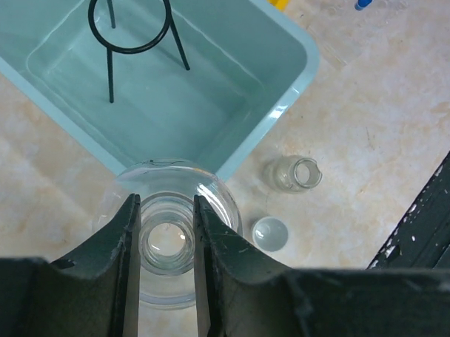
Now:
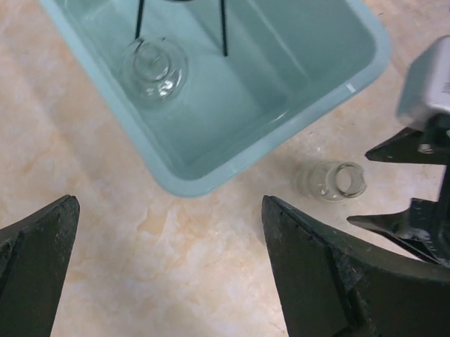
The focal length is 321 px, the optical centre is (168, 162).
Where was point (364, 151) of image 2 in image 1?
[316, 138]
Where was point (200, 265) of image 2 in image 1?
hidden
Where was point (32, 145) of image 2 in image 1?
[21, 204]
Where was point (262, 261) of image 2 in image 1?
hidden
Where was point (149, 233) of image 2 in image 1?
hidden
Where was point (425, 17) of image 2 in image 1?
[339, 10]
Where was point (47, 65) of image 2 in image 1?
[16, 127]
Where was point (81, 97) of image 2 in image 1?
[56, 150]
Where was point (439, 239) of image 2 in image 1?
moved
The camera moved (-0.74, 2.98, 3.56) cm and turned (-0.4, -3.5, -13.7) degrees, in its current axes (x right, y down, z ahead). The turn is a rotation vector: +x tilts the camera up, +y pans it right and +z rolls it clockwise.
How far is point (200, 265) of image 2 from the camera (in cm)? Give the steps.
Same point in image 1: hidden, so can't triangulate
Estimated depth ~ 37.7 cm
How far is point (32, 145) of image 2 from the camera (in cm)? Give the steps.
Same point in image 1: (21, 204)
Lens distortion: small
With the camera's turn undone = (21, 204) rotated by (0.4, 3.5, 13.7) degrees = (39, 168)
Shift in y = 168 - 145 = 23 px
Pixels from centre = 168 - 162 = 6 px
Depth = (focal length * move down - pixels from centre * move ahead) / shift = (321 * 2.98 - 6 * 3.56) / 23 = (956.58 - 21.36) / 23 = 935.22 / 23 = 40.7 cm
